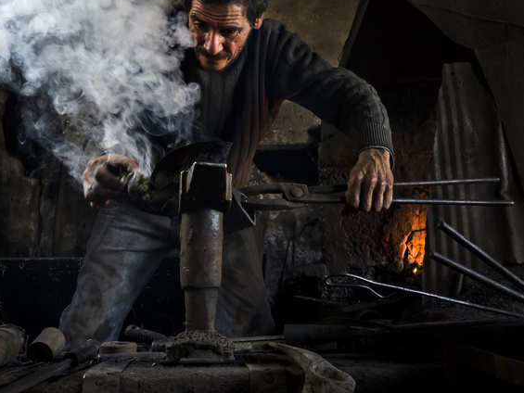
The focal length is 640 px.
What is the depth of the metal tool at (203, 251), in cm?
117.5
